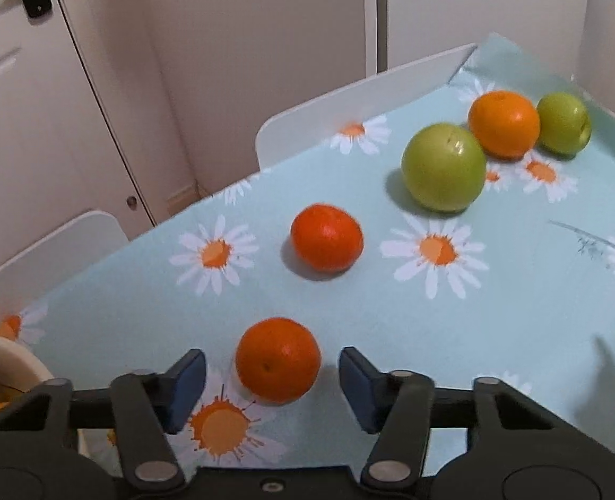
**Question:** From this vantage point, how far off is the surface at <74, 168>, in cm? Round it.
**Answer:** ~99cm.

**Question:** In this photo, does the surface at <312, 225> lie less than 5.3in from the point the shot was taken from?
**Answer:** No.

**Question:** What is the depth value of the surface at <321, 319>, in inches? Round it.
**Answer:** ~8in.

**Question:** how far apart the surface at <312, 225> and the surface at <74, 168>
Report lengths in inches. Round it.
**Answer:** ~42in.

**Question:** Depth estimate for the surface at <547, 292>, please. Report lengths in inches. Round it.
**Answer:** ~8in.

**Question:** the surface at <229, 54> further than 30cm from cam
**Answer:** Yes.

